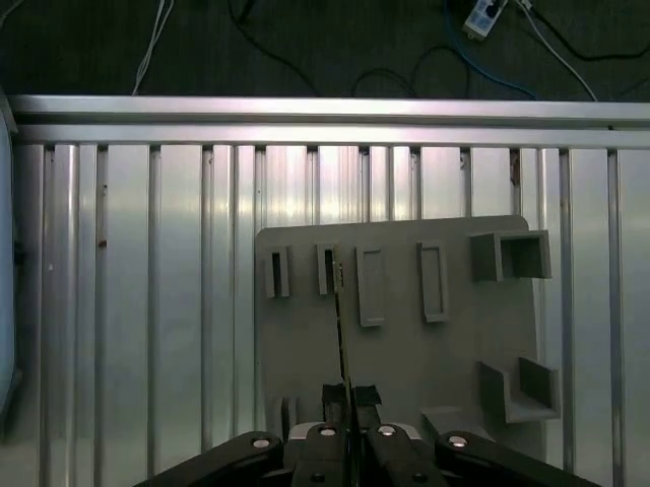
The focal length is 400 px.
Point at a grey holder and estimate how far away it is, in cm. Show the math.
Position in the image: (533, 401)
Endpoints: (480, 394), (558, 386)
Apparent span = √((558 - 480)² + (394 - 386)²) = 78 px
True span ≈ 5.2 cm
Distance = focal length × true span / apparent span = 400 × 5.2 / 78 = 26.7 cm
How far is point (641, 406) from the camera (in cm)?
31.1
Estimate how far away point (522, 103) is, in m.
0.316
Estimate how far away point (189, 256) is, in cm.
30.4
